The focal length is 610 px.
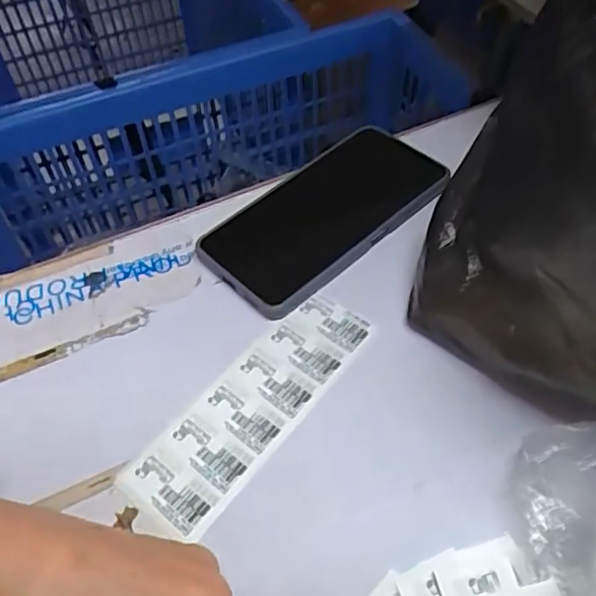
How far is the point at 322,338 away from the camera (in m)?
0.345

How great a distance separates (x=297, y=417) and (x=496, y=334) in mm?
110

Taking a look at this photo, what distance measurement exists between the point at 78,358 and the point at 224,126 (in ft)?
2.847

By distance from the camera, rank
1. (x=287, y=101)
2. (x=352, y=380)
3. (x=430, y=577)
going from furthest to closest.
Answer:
1. (x=287, y=101)
2. (x=352, y=380)
3. (x=430, y=577)

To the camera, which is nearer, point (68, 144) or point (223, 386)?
point (223, 386)

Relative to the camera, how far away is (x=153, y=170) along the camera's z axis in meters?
1.083

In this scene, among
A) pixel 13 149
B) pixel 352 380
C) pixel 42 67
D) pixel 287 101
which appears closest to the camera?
pixel 352 380

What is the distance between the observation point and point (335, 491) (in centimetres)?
29.1

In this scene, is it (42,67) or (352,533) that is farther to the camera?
(42,67)

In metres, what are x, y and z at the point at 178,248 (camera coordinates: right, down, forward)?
(-0.077, -0.032, 0.390)

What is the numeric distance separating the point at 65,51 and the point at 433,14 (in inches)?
40.07

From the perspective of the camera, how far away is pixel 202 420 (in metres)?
0.318

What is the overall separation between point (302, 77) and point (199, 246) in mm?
802

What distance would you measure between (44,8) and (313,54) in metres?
0.917

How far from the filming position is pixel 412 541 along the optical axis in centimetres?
27.4

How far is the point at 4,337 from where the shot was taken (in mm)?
354

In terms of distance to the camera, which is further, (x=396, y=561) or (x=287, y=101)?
(x=287, y=101)

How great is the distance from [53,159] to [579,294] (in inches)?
37.73

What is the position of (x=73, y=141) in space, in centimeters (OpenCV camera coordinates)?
(-36.8, -25.7, 99.4)

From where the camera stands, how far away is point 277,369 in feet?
1.100

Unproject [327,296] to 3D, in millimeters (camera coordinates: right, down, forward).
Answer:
(18, -1, 366)

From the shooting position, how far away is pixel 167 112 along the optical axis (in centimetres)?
102.9

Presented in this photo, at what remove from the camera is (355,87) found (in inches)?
45.29
